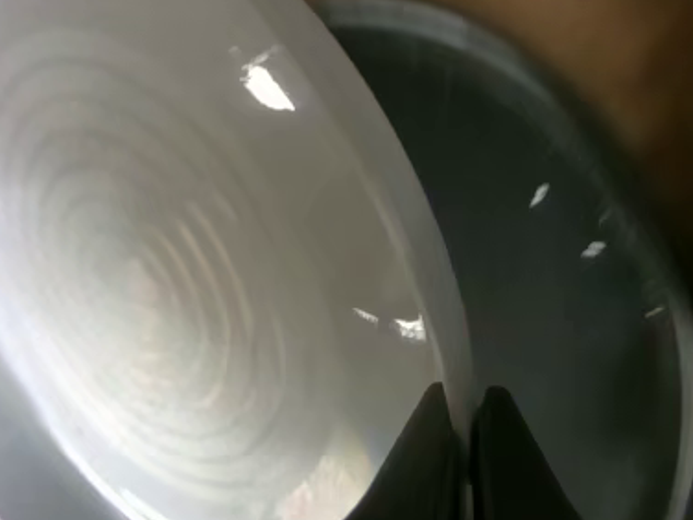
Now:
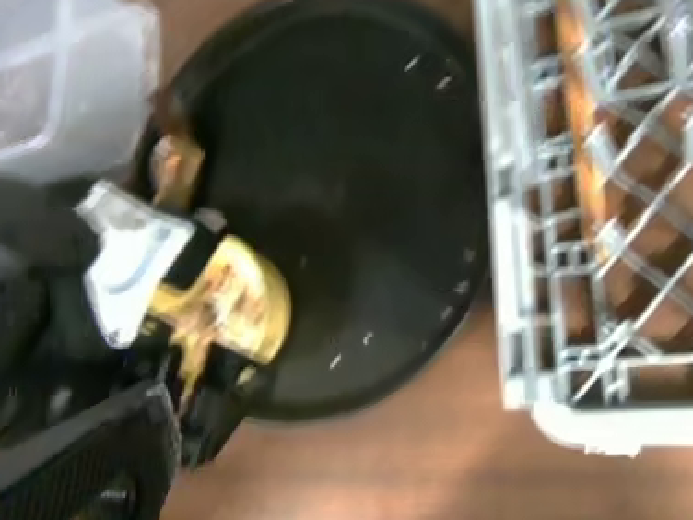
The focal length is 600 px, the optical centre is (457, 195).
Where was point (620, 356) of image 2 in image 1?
out of view
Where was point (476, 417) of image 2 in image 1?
out of view
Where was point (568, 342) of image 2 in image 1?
out of view
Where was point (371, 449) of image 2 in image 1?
out of view
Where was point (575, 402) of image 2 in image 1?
out of view
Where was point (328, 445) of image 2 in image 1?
out of view
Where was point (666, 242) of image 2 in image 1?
out of view
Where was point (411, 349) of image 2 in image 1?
out of view
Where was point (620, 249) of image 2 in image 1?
out of view
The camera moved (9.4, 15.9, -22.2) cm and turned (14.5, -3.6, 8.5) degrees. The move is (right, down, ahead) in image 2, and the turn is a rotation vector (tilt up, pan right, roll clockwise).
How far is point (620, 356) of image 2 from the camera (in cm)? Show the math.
Match in image 1: out of view, so can't triangulate
Estimated depth ~ 37.4 cm
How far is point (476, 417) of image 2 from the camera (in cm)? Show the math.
Match in image 1: out of view, so can't triangulate
Estimated depth ~ 41.0 cm
